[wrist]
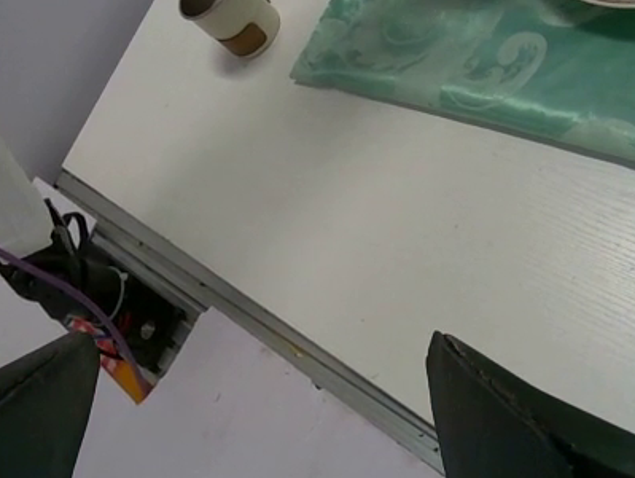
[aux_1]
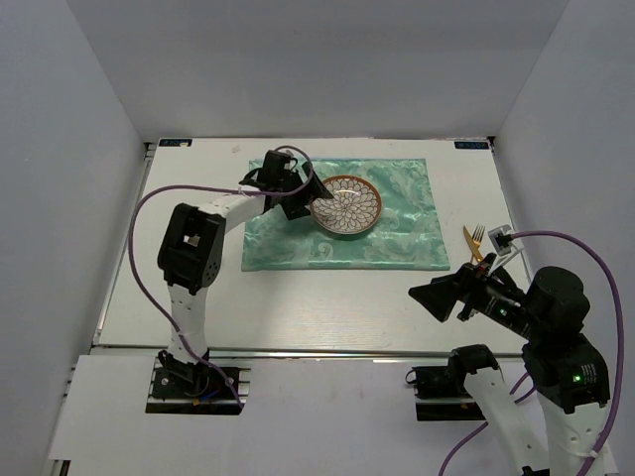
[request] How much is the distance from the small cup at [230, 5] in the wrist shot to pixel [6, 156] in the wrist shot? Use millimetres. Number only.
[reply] 268
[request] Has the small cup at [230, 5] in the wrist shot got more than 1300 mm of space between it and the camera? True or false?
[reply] false
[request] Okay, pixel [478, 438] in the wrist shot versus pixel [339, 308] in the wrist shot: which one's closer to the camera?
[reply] pixel [478, 438] in the wrist shot
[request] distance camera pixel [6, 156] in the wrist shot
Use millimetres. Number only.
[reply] 488
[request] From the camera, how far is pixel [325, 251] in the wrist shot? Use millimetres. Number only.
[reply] 542
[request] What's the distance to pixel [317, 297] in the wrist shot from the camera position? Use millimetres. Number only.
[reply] 529
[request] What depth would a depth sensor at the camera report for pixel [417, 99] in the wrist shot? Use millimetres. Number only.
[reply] 532
